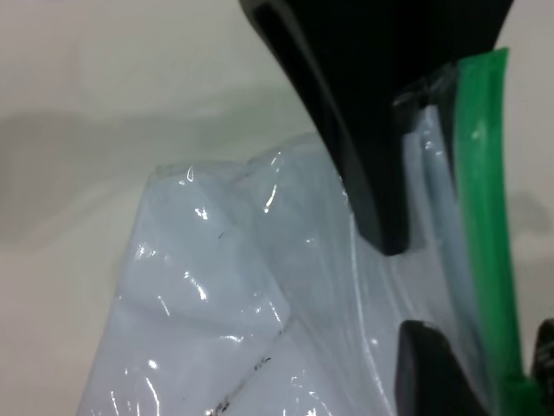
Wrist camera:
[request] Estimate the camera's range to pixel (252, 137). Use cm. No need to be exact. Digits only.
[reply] 33
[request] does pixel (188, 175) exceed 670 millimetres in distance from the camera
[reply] no
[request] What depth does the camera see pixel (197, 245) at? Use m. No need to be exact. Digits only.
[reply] 0.29
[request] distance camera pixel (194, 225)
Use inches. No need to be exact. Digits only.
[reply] 12
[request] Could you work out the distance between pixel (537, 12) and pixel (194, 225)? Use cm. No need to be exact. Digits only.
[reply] 24
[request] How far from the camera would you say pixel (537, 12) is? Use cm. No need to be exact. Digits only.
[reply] 34
